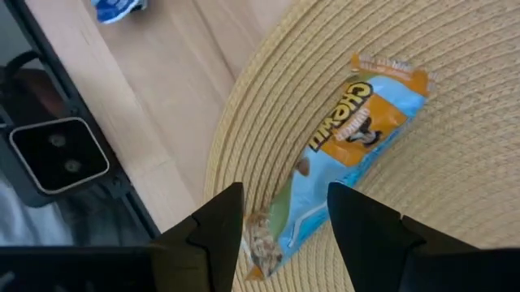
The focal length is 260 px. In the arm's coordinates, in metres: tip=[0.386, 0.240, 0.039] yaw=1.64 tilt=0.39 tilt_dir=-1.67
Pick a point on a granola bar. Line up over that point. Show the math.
Granola bar: pixel (341, 154)
Going straight down, the gripper lands at: (297, 176)
Offset right in the picture ≈ 0.019 m
Offset up in the picture ≈ 0.013 m
Picture right, in the arm's axes = (cos(yaw), sin(yaw)) = (cos(1.64), sin(1.64)) = (-0.069, 0.998)
Picture up, in the arm's axes = (-sin(yaw), cos(yaw)) = (-0.998, -0.069)
Move = offset right × picture right + offset up × picture up = 0.019 × (-0.069, 0.998) + 0.013 × (-0.998, -0.069) = (-0.014, 0.018) m
Target = tip + move = (0.386, 0.240) + (-0.014, 0.018) = (0.372, 0.258) m
Distance to move = √((-0.014)² + 0.018²) = 0.023 m
Lined up before the move (within 0.02 m)? 0.023 ≥ 0.02, so no
